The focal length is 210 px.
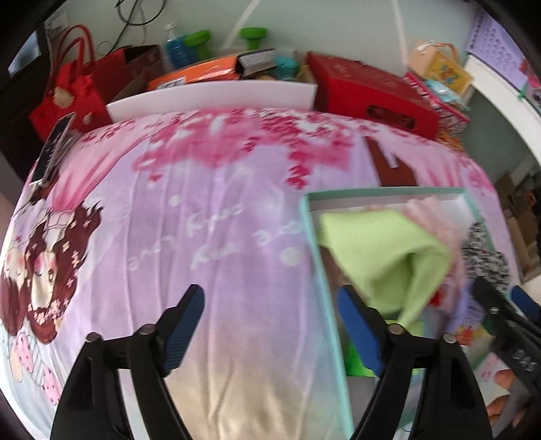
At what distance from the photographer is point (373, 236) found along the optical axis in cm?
12.5

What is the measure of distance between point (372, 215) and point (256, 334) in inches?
4.92

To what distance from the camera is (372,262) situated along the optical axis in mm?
125

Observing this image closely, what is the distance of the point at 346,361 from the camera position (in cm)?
12.4

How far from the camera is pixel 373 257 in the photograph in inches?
4.90

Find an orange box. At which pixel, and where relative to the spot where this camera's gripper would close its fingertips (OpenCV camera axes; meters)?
(199,73), offset (-0.124, -0.318, 0.142)

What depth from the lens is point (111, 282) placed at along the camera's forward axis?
15.6 centimetres

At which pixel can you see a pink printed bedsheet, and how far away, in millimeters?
(209, 210), 202 millimeters

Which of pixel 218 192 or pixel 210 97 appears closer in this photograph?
pixel 218 192

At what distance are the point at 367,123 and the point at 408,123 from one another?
0.622 feet

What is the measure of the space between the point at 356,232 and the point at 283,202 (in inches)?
3.68

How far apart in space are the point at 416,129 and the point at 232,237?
51.5cm

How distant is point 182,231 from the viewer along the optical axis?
18.9 cm

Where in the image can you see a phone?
(53,149)

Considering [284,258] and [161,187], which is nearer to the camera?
[284,258]

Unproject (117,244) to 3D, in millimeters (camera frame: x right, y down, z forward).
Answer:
(-159, 12, 175)

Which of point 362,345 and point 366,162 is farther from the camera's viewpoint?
point 366,162

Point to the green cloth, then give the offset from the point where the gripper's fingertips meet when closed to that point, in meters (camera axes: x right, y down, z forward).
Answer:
(389, 257), offset (0.075, -0.019, -0.016)

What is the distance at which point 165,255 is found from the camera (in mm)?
176

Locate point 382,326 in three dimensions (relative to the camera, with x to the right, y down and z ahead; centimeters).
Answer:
(4.6, 3.8, 7.0)

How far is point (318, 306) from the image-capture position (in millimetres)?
165
